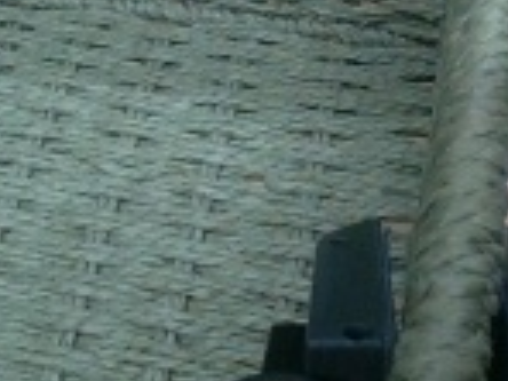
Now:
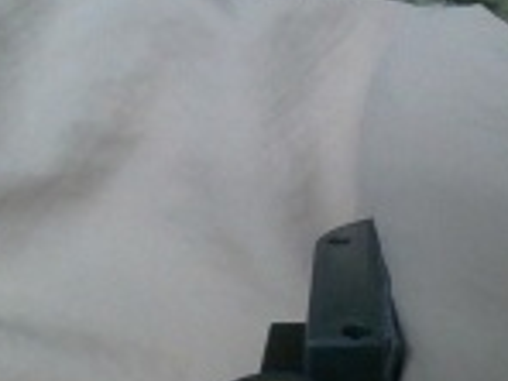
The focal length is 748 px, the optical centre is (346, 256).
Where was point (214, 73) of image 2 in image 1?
out of view
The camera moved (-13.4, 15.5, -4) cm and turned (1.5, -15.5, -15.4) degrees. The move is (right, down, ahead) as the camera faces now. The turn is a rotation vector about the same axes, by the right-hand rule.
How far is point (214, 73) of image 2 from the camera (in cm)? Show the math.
Match in image 1: out of view, so can't triangulate
Depth ≈ 15.7 cm
